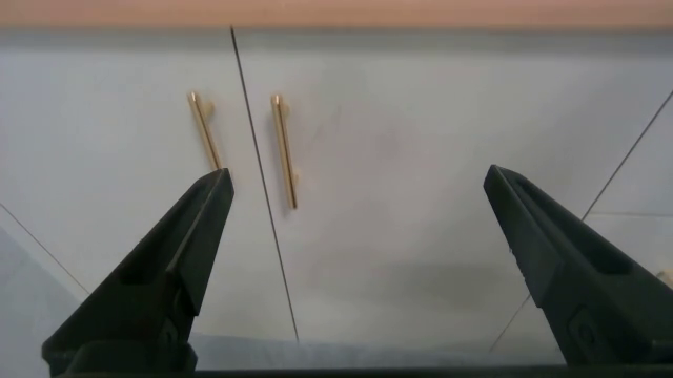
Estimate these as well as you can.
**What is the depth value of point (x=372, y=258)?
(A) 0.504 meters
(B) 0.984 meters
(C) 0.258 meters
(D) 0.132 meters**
A

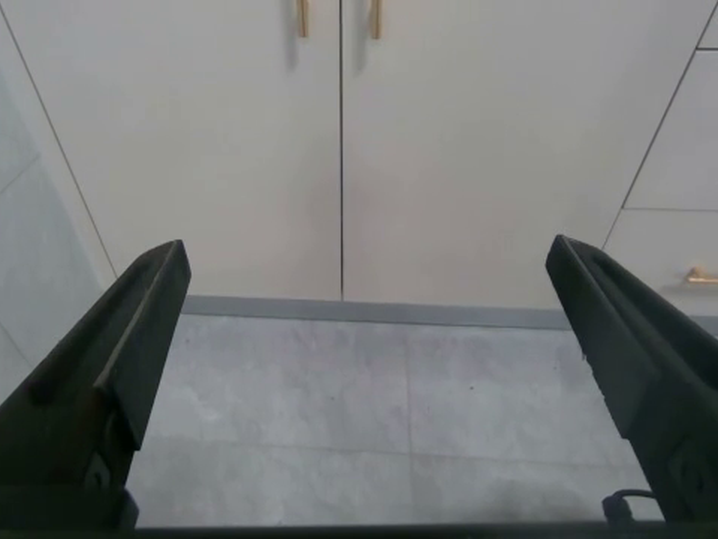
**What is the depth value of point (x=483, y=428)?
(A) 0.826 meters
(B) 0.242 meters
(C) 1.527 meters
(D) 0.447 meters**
A

